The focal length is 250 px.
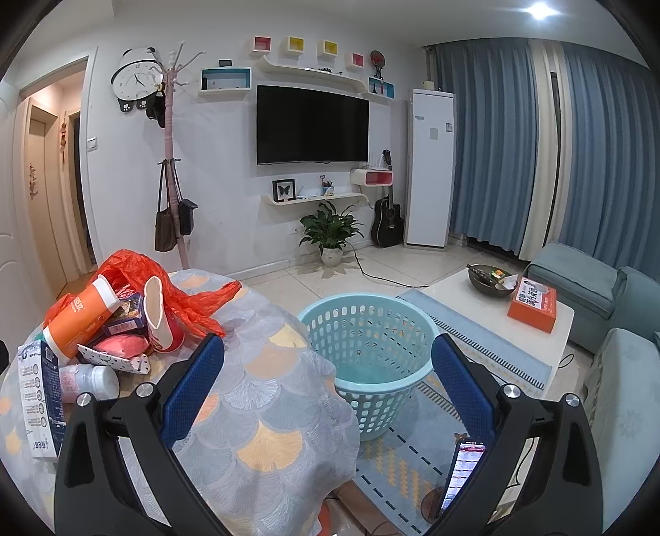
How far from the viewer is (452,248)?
273.6cm

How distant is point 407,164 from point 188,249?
7.902ft

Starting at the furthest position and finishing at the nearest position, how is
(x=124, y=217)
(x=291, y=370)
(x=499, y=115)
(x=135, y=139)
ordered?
(x=499, y=115) > (x=124, y=217) > (x=135, y=139) > (x=291, y=370)

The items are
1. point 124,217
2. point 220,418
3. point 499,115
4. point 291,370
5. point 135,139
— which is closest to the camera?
point 220,418

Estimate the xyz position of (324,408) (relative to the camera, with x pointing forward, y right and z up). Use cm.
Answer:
(22.6, -0.6, -14.0)

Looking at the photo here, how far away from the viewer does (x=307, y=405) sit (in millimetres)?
217

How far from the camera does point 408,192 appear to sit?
255.5 centimetres

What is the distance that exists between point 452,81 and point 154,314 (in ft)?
11.27

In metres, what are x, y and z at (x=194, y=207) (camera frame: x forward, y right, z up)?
(1.418, -0.862, 0.387)

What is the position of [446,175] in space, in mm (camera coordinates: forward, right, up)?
(2343, 1223, 973)

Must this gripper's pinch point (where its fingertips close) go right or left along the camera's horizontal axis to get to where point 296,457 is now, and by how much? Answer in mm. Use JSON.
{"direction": "left", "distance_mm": 29}

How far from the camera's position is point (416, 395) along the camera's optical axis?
580mm

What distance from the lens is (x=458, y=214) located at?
2650 millimetres

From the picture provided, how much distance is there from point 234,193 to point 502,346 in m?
1.90

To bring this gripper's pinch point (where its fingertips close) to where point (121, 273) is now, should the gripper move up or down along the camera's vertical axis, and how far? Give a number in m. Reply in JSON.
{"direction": "up", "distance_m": 0.028}

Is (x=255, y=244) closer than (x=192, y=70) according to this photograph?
No

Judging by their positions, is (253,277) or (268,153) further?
(253,277)

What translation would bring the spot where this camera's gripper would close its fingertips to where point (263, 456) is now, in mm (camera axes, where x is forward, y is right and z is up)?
(34, -56, -120)

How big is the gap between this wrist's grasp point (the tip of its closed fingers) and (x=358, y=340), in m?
0.48

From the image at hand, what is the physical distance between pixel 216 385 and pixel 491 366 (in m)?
0.76

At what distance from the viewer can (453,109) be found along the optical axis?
2.03 meters

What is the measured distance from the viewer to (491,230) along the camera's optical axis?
2.41 m

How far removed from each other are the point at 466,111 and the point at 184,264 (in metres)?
3.16

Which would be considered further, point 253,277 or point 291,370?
point 253,277

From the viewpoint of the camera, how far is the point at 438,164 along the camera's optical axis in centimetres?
232.0

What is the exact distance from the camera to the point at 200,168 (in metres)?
1.56

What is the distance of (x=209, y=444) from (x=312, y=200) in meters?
2.04
